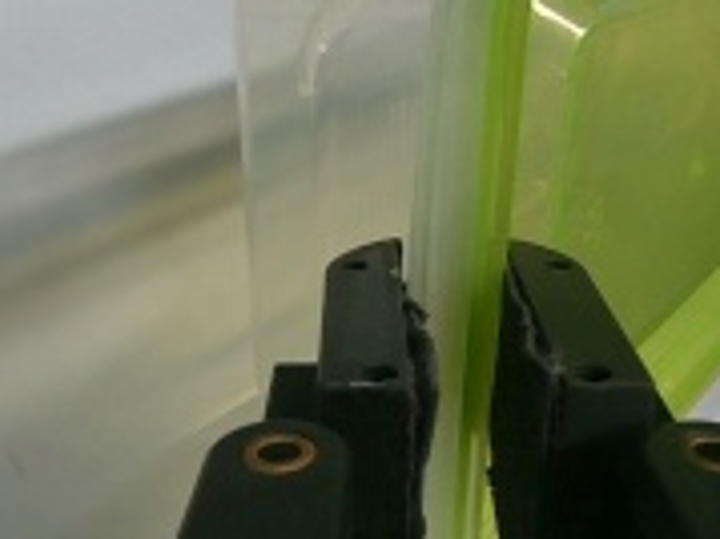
How far off is the surface at (227, 239) from whoever took this picture?
Answer:
About 7.8in.
Along the viewing direction, how far away is the surface at (557, 315)?
Answer:
3.5in.
What depth does the camera see the surface at (38, 259) at?
Answer:
Around 6.8in.
Estimate depth: the surface at (110, 504).
Answer:
Maybe 6.1in.
